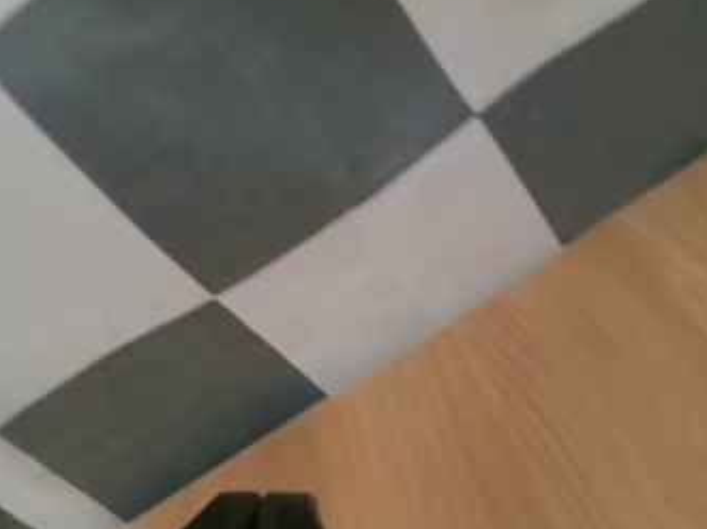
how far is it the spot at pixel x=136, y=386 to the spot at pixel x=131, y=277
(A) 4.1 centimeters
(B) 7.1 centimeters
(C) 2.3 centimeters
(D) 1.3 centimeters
(B)
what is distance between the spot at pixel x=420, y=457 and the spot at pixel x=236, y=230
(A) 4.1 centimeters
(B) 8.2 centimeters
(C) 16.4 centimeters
(C)
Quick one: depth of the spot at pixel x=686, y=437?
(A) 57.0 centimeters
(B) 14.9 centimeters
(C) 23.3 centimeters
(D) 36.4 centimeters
(D)
